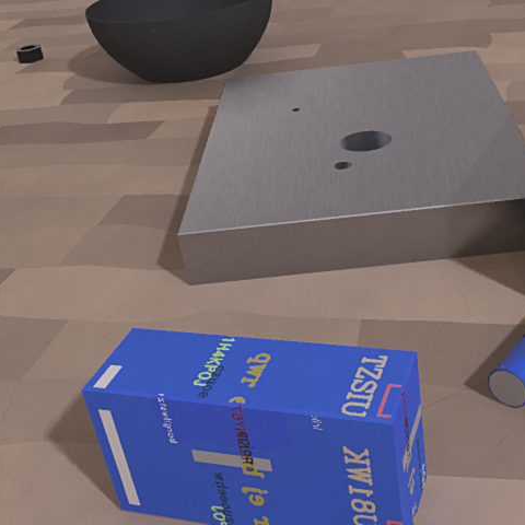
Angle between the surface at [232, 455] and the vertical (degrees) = 0°
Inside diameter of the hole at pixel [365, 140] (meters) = 0.025 metres
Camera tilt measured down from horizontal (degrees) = 29°
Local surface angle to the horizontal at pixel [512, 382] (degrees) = 89°
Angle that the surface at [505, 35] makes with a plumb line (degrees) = 90°
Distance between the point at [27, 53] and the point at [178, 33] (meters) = 0.198 metres
